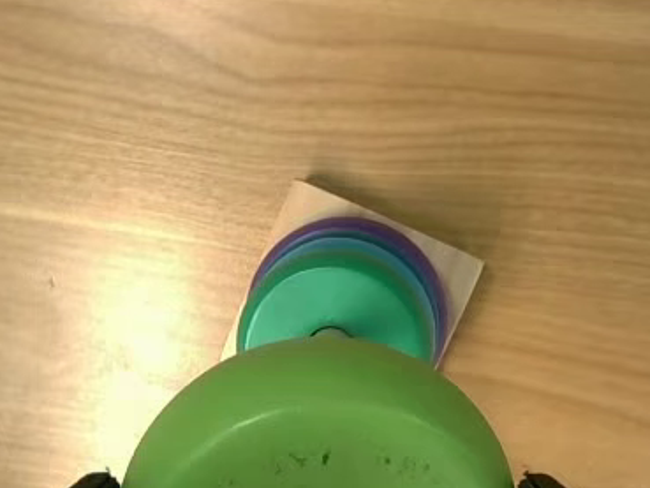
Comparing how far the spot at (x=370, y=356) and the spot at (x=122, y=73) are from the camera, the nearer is the spot at (x=370, y=356).
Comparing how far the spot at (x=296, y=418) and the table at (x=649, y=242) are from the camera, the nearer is the spot at (x=296, y=418).
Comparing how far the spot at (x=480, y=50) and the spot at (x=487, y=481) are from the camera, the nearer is the spot at (x=487, y=481).
